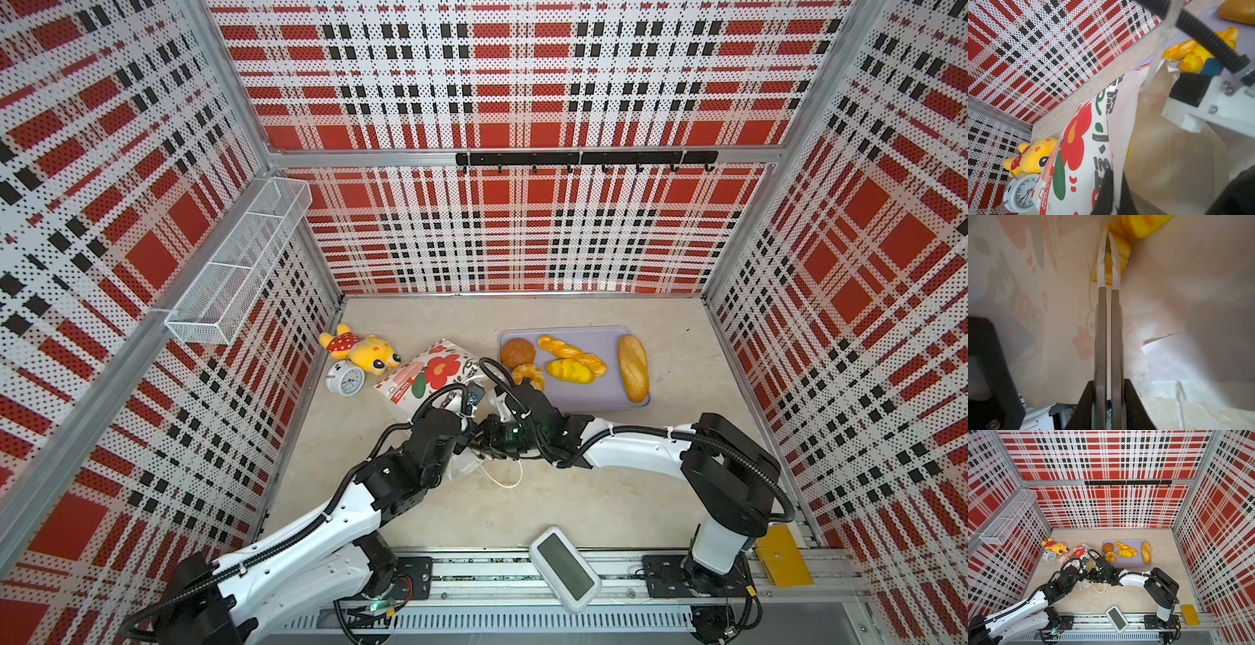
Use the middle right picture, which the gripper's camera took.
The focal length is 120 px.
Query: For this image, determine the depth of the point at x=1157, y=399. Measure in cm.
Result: 21.3 cm
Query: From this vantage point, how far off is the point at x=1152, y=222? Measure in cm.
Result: 14.3 cm
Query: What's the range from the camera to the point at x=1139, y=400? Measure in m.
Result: 0.074 m
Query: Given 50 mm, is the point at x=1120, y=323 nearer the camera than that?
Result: no
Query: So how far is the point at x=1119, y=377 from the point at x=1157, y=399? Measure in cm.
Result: 17.4 cm
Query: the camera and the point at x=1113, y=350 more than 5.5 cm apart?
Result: yes
